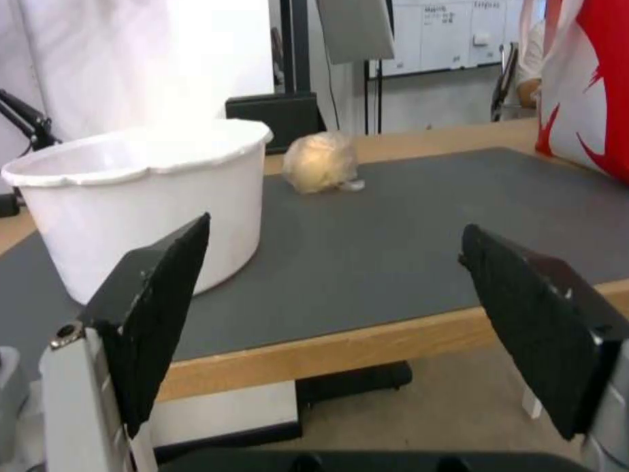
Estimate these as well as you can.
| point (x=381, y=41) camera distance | 70.9 inches |
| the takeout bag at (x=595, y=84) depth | 17.1 inches |
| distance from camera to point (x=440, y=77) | 123.6 inches |
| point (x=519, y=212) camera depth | 15.8 inches |
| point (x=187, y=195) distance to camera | 10.2 inches |
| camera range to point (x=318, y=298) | 11.5 inches |
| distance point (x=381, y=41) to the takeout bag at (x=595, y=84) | 59.6 inches |
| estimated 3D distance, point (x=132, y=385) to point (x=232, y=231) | 9.0 inches |
